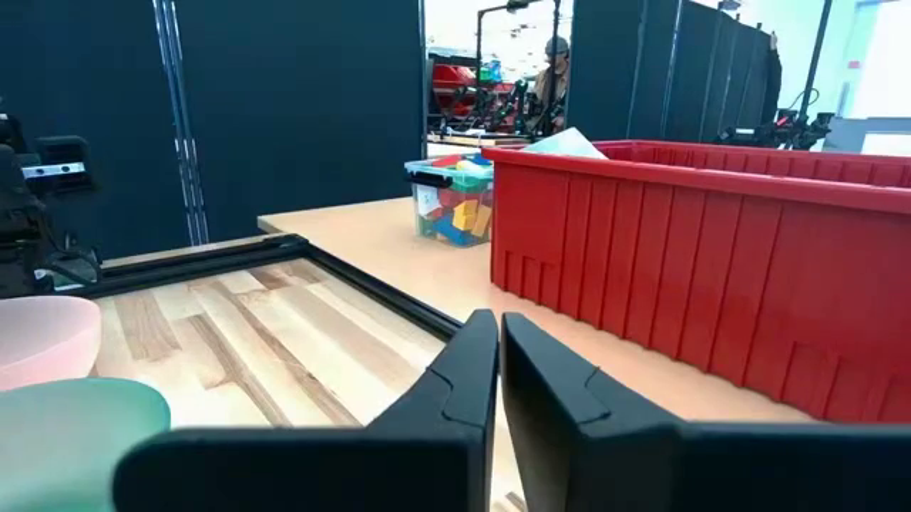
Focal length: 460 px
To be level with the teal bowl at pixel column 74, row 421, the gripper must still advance 14 cm.
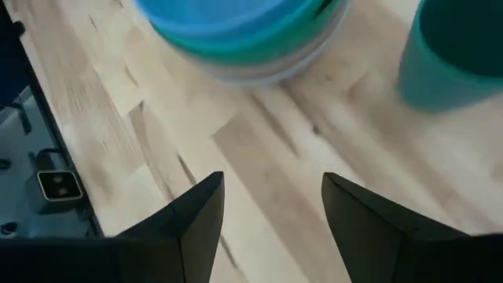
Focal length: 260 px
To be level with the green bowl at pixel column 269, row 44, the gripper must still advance 9 cm.
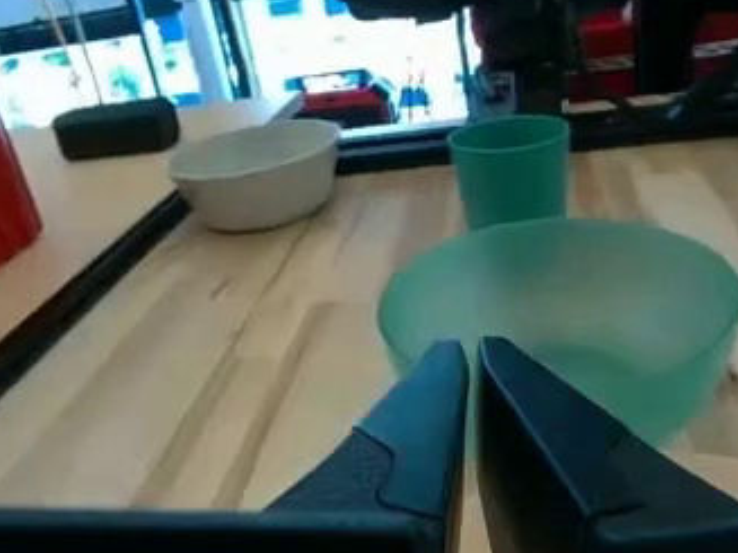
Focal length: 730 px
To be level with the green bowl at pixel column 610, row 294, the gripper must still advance 26 cm.
